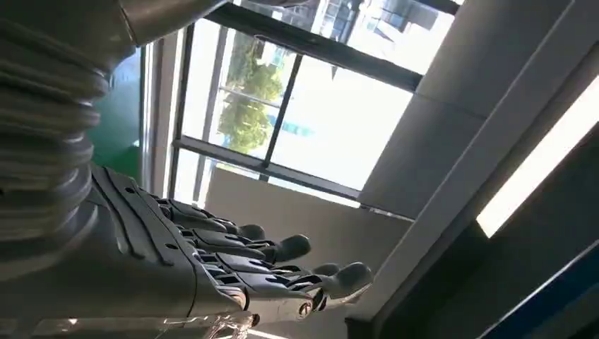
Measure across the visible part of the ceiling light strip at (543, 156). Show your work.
Real size ≈ 18.4 cm
Endpoints: (534, 148), (556, 167)
Apparent size = √((556 − 534)² + (167 − 148)²) = 29 px
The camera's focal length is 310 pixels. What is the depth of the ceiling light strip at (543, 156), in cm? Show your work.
Depth = focal length × real size ÷ apparent size = 310 × 18.4 ÷ 29 = 196.7 cm
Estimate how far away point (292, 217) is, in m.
3.765
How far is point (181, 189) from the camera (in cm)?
380.6
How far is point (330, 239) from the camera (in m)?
3.895
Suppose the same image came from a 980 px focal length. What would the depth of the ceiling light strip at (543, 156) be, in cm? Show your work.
Depth = focal length × real size ÷ apparent size = 980 × 18.4 ÷ 29 = 621.8 cm
